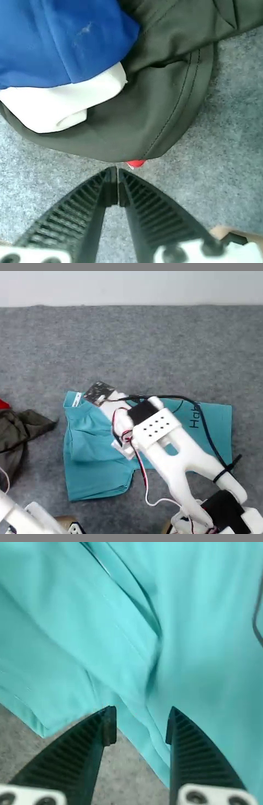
(1) More than 6.1 inches between the camera and point (173, 768)? Answer yes or no.
Solution: no
(2) distance camera point (10, 621)
Report lengths in inches.
Solution: 6.3
(3) Determine the additional camera distance of the teal shirt at pixel (199, 630) over point (84, 768). Report lengths in inches.
Solution: 3.0
(4) How far away from the viewer does point (199, 684) sit? Report lengths in inches.
Solution: 6.9
(5) Need depth of point (157, 668) from the camera. Report lengths in inches.
Solution: 6.8
(6) Point (33, 593) is how far from the teal shirt at pixel (199, 630)? Report lengths in inches.
Solution: 4.3
